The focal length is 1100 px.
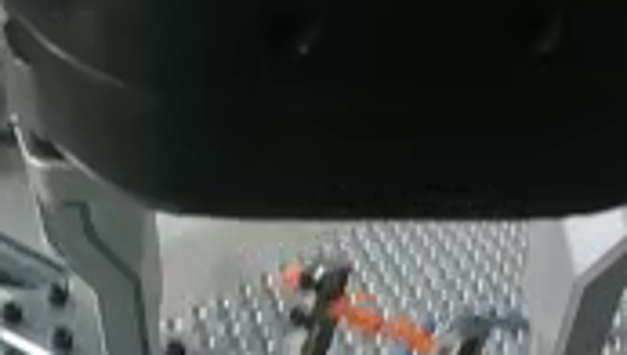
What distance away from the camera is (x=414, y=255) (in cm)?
64.8

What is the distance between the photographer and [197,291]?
54.4cm

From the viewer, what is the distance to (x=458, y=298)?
60.1 centimetres

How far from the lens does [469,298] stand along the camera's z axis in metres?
0.604

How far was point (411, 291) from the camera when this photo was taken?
598mm

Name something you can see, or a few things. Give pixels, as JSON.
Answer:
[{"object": "orange-tipped clip", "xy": [382, 324]}]

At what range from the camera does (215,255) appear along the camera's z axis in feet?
1.934
